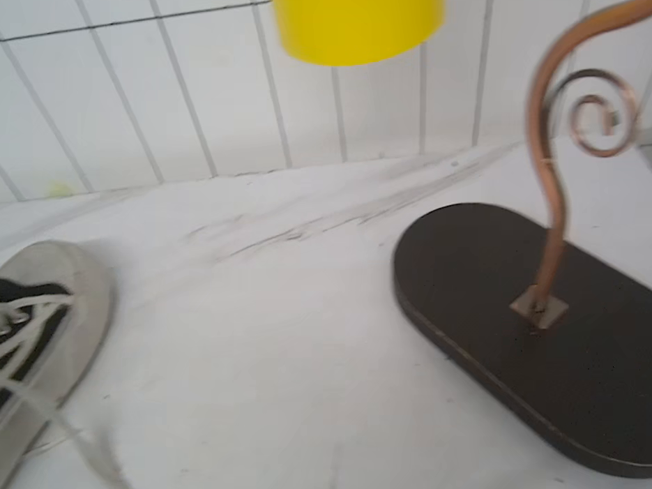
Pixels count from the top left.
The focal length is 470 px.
The z-distance from the camera to the surface at (212,471) is 27.2 cm.
The distance from the camera to the surface at (289,402) comes out to 29.6 cm.
In the real scene, the surface at (212,471) and the surface at (421,162) are separated by 31.4 cm, point to point.
The distance from the camera to the surface at (27,201) is 50.1 cm.
Along the camera's viewing axis, the surface at (421,162) is 45.6 cm out.
The 3D distance between the surface at (289,402) and the surface at (27,201) comes to 37.3 cm.
Between the surface at (513,20) and the surface at (517,272), the lens is nearest to the surface at (517,272).
The surface at (383,1) appears at a camera distance of 21.0 cm.
